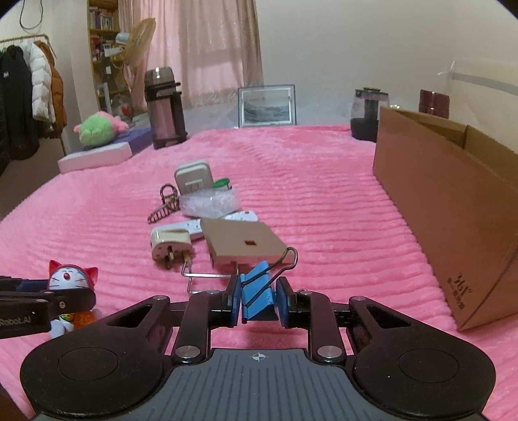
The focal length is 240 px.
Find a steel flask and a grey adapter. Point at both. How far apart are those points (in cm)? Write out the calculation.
Steel flask: at (163, 107), depth ≈ 70.1 cm
Grey adapter: at (194, 176), depth ≈ 39.4 cm
Offset across the image ≈ 37.0 cm
Depth offset = 70.1 - 39.4 = 30.7 cm
Straight-line distance = √(offset across the image² + depth offset²) = √(37.0² + 30.7²) = 48.1 cm
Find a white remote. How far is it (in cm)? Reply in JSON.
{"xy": [194, 226], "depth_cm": 31.3}
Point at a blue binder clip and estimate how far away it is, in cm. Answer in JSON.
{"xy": [257, 291], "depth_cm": 13.9}
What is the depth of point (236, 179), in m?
0.456
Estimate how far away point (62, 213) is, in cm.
43.6
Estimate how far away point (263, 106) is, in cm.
83.9
